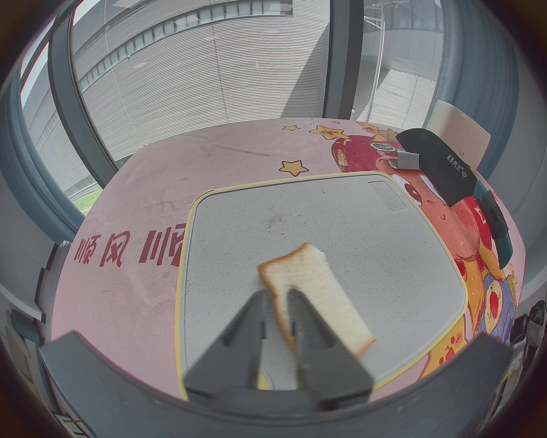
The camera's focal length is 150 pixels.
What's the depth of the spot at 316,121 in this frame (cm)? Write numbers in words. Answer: Thirty centimetres
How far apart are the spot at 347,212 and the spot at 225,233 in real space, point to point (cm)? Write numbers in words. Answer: Eleven centimetres
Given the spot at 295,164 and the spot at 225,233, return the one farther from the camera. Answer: The spot at 295,164
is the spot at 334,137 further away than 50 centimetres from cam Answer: No
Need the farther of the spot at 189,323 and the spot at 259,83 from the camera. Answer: The spot at 259,83
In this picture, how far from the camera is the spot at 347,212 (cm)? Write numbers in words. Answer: Thirteen centimetres
